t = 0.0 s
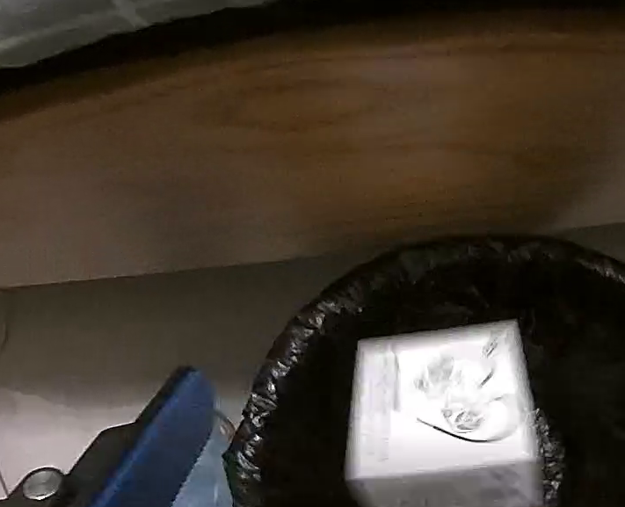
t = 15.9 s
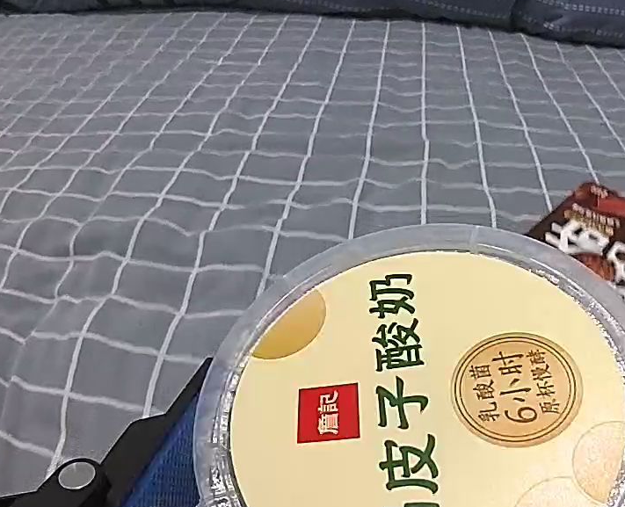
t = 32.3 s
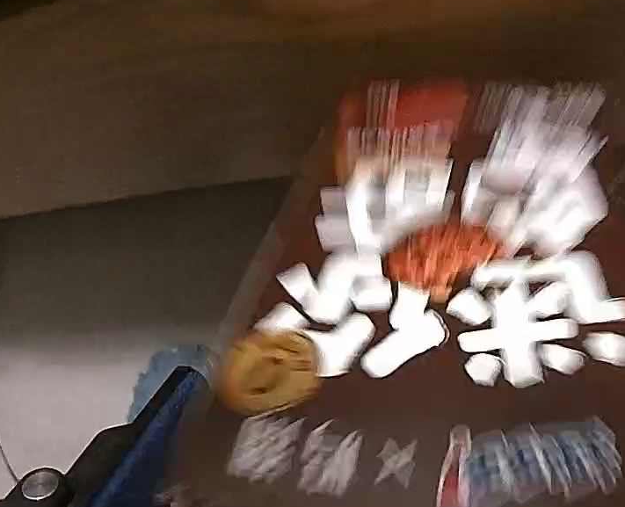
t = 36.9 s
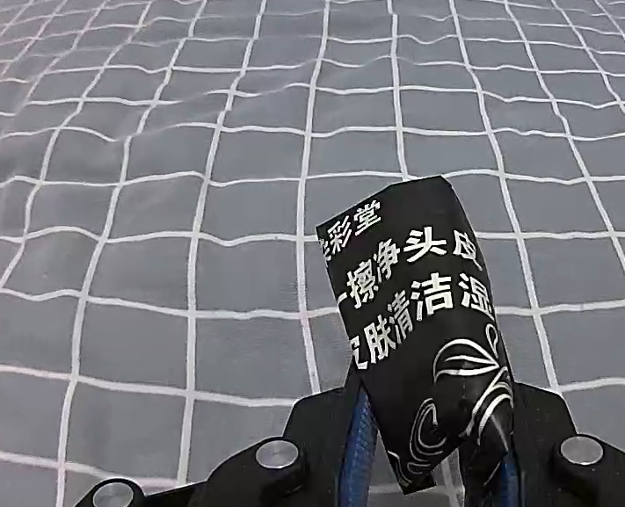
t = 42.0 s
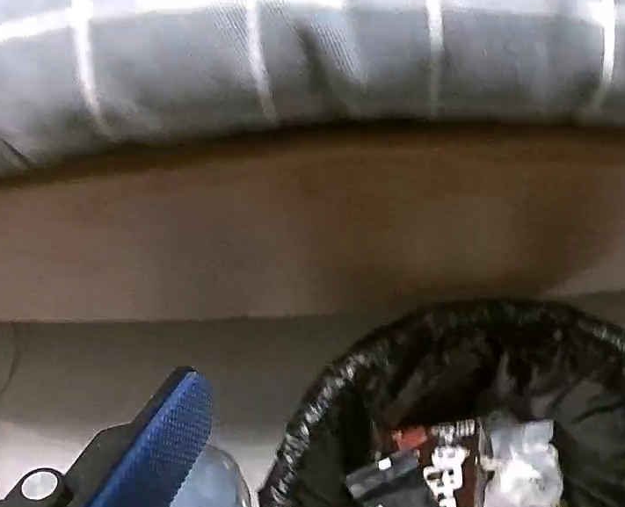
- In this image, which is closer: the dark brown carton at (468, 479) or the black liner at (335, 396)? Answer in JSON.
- {"estimate": "black liner"}
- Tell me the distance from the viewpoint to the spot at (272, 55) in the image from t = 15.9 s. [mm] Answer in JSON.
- {"estimate_mm": 627}
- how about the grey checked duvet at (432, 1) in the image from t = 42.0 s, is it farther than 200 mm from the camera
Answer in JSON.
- {"estimate": false}
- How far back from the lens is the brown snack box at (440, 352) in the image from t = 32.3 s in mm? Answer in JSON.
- {"estimate_mm": 84}
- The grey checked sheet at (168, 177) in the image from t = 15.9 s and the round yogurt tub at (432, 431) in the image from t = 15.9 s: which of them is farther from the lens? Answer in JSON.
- {"estimate": "grey checked sheet"}
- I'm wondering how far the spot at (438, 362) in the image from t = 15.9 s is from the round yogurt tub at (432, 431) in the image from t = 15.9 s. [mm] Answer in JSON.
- {"estimate_mm": 13}
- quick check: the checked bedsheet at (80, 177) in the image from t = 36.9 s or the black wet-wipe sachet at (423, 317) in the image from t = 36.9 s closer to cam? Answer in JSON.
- {"estimate": "black wet-wipe sachet"}
